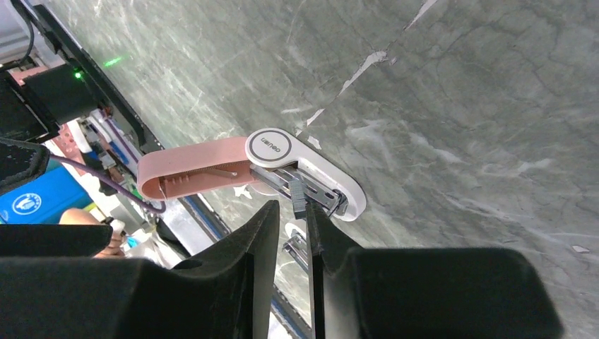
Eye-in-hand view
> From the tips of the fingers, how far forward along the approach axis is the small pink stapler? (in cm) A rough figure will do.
2 cm
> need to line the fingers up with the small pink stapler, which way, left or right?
Left
